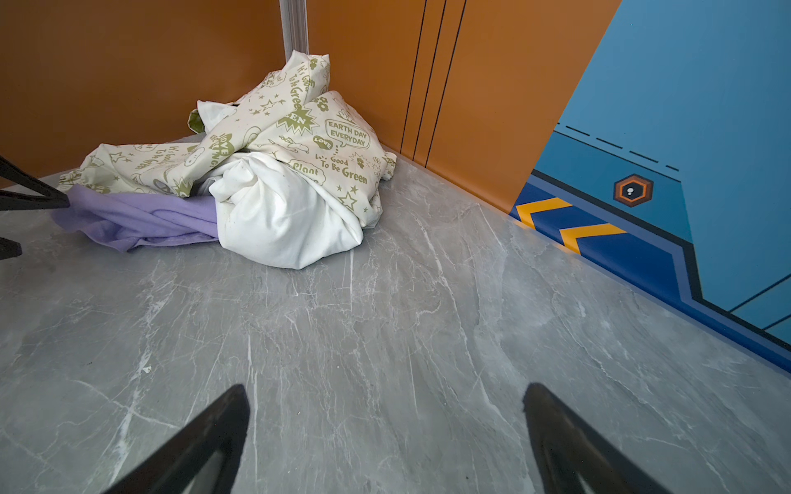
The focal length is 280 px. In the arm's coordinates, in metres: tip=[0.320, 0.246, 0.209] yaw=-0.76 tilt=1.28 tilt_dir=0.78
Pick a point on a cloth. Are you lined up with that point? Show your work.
Cloth: pixel (125, 222)
Going straight down, the gripper lands at: (356, 487)
Offset right in the picture ≈ -0.313 m
Offset up in the picture ≈ 0.239 m
Picture right, in the arm's axes = (cos(yaw), sin(yaw)) = (cos(-0.76), sin(-0.76)) = (0.725, -0.689)
Picture up, in the arm's axes = (-sin(yaw), cos(yaw)) = (0.689, 0.725)
Move = offset right · picture right + offset up · picture up = -0.313 · (0.725, -0.689) + 0.239 · (0.689, 0.725) = (-0.062, 0.389) m
Goal = tip + move = (0.320, 0.246) + (-0.062, 0.389) = (0.258, 0.635) m
Length of the move = √((-0.062)² + 0.389²) = 0.394 m
Lined up (within 0.02 m)? 0.394 ≥ 0.02, so no
